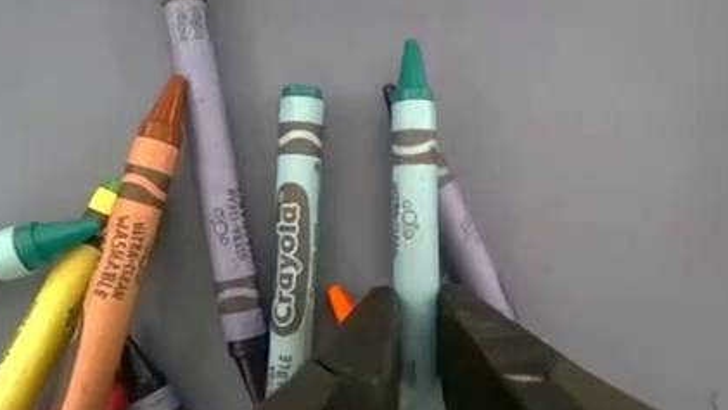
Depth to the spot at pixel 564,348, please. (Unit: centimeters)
I'd estimate 12.1 cm.
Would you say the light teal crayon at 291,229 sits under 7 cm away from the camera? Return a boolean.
False
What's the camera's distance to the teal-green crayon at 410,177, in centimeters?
It's about 9.9 cm away.
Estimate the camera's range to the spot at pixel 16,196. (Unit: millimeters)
108 mm from the camera.
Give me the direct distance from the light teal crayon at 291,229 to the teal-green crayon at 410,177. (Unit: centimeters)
They're about 2.5 cm apart.
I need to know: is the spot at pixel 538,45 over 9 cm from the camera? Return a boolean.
True
